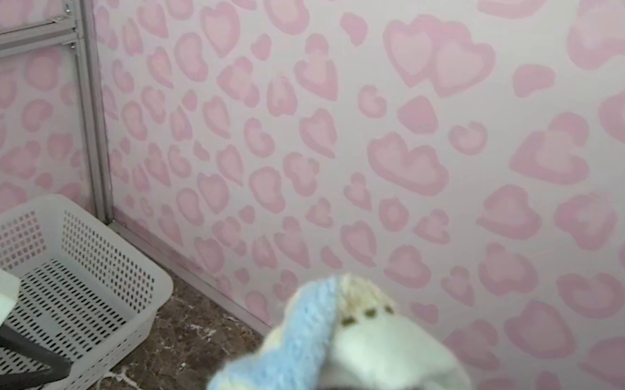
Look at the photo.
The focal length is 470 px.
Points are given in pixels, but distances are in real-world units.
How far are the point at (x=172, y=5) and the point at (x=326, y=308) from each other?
0.681 meters.

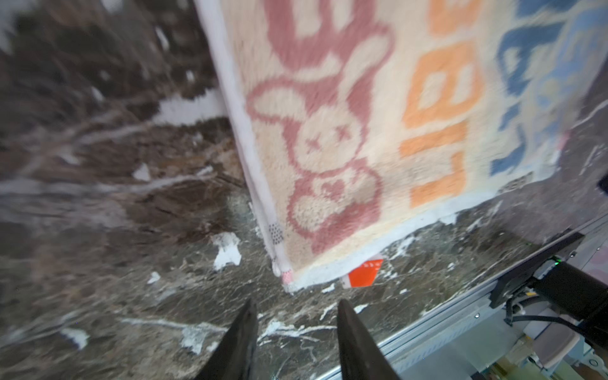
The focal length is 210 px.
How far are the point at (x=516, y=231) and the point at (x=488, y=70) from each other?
0.250 meters.

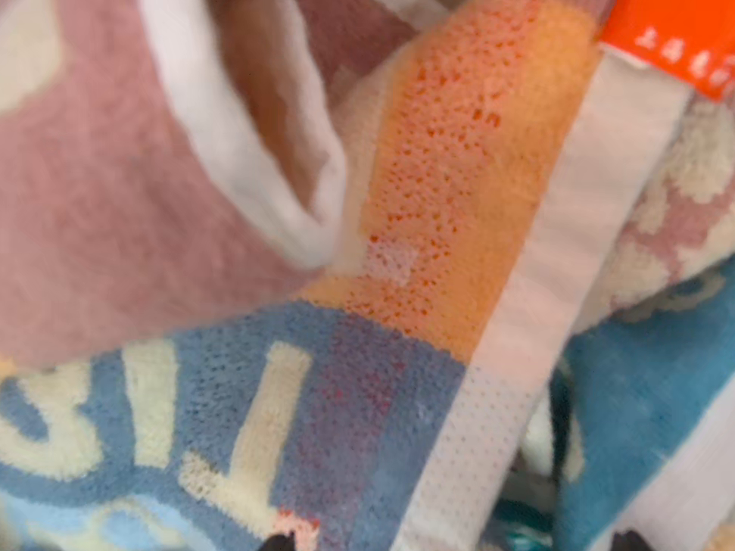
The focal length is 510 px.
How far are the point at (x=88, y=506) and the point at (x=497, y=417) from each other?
0.098 meters.

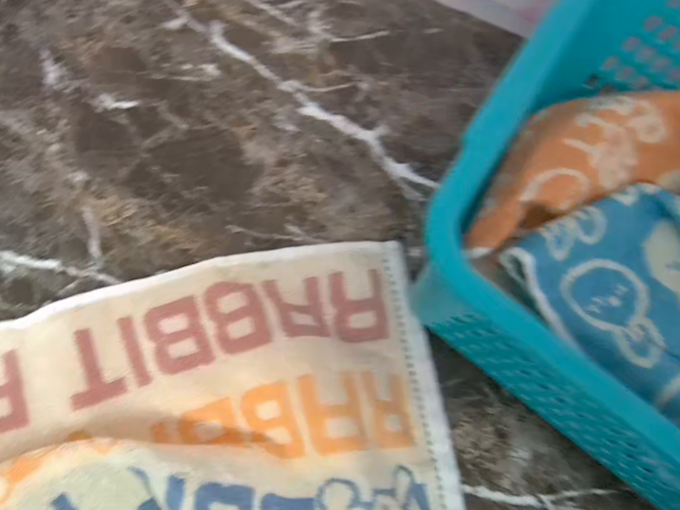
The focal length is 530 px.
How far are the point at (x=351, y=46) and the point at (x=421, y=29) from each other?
0.055 meters.

